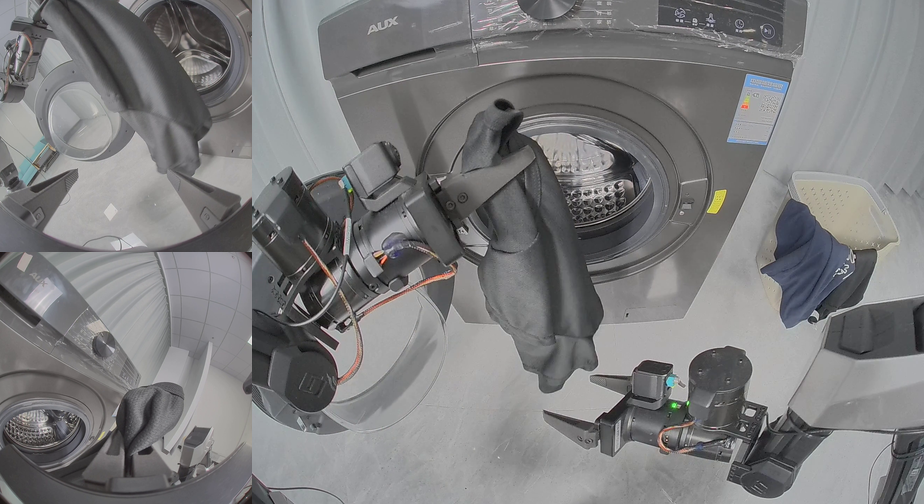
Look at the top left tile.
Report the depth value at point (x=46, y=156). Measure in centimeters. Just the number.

202

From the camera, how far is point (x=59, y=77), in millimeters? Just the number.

268

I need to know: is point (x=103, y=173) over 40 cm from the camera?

Yes

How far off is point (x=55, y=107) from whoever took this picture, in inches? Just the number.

12

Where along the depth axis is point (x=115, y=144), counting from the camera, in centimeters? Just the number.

42

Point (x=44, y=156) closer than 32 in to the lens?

No

